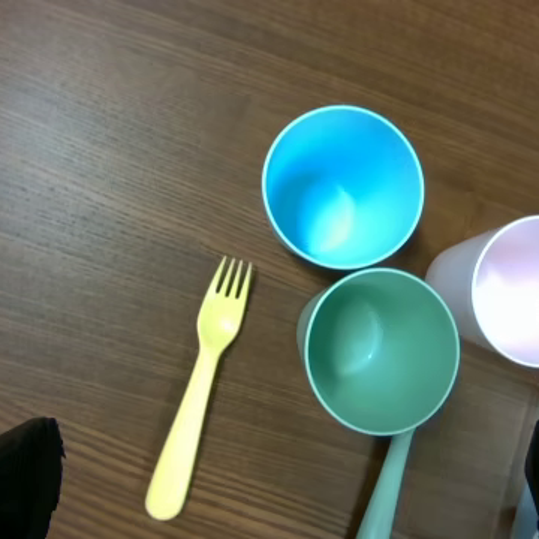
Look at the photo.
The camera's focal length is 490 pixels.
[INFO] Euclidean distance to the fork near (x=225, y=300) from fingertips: 0.21 m
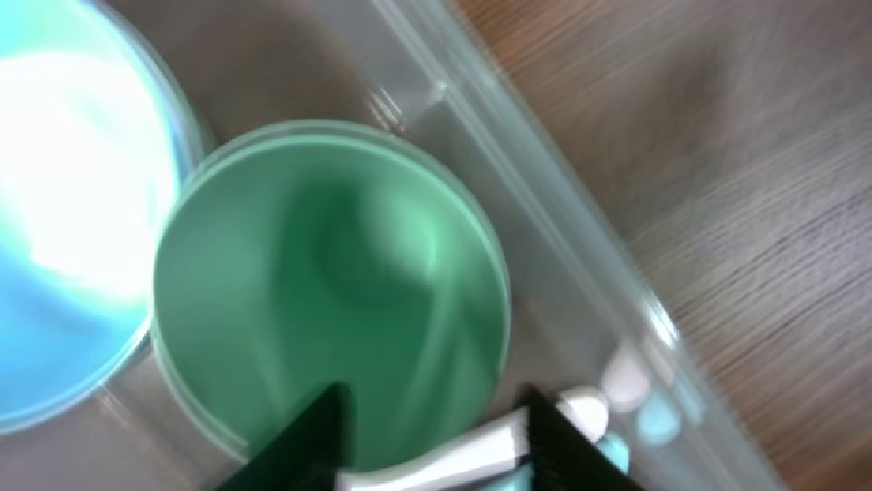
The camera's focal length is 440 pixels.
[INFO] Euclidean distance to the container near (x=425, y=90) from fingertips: 0.12 m
